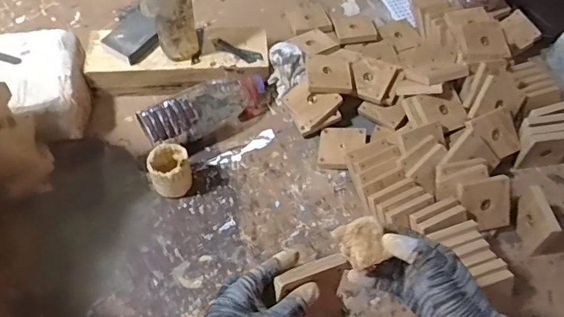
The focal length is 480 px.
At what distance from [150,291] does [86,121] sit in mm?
355

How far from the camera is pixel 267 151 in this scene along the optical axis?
89.0 cm

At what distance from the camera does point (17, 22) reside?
3.374 feet

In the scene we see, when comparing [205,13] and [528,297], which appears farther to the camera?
[205,13]

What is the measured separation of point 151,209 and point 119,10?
1.679 feet

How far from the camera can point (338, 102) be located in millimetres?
889

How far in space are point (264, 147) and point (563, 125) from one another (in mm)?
516

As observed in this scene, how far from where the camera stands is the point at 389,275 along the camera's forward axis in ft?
1.630

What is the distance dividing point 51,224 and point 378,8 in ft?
2.744

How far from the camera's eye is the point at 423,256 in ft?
1.406

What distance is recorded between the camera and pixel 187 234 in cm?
77.7

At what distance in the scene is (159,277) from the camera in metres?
0.724

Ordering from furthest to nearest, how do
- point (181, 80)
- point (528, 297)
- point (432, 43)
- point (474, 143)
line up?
point (432, 43), point (181, 80), point (474, 143), point (528, 297)

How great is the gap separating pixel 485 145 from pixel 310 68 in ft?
1.122

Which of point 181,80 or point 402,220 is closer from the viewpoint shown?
point 402,220

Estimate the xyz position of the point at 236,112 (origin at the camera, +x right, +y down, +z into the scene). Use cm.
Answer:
(-8.4, -8.6, 89.2)

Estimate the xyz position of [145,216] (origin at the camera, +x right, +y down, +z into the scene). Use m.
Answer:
(-0.225, 0.096, 0.793)

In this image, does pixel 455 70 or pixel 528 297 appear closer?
pixel 528 297

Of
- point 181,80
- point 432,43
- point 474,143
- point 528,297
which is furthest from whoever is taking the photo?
point 432,43

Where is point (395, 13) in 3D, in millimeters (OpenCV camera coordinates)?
(262, -337, 1117)

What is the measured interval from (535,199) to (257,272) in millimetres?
514

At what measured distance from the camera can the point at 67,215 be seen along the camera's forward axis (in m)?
0.785

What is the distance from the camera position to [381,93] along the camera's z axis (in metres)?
0.892
